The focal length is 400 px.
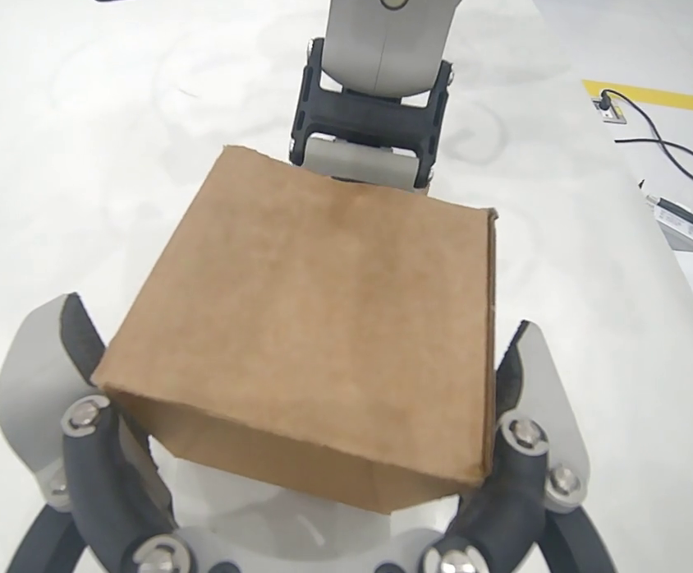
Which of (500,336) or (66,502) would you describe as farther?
(500,336)

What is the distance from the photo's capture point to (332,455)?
8.3 cm

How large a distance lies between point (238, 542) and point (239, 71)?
0.942ft

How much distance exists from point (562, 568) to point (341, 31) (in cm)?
15.0

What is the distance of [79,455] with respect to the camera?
0.223 feet

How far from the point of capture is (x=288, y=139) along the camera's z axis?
0.244 metres

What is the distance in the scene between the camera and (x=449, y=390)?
0.290 ft

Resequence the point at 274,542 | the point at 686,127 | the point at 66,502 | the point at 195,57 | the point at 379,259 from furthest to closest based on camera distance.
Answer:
the point at 686,127 → the point at 195,57 → the point at 274,542 → the point at 379,259 → the point at 66,502

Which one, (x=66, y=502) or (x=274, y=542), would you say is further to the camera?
(x=274, y=542)

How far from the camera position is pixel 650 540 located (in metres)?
0.149

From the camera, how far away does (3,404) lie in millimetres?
74

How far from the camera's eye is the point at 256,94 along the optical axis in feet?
0.869

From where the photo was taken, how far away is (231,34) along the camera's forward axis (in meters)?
0.304

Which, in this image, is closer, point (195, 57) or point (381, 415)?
point (381, 415)

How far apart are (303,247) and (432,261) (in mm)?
34

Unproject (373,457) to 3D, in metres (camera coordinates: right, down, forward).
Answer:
(0.005, 0.035, 0.079)

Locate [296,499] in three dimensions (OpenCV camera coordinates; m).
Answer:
(-0.018, 0.078, 0.138)

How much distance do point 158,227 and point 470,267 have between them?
15.8cm

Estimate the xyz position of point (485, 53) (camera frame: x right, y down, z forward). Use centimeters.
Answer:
(11.6, -19.4, 33.9)

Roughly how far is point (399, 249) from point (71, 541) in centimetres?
9.9

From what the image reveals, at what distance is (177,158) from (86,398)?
0.181 metres

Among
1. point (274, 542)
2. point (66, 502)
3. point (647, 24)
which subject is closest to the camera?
point (66, 502)

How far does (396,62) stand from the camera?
130mm
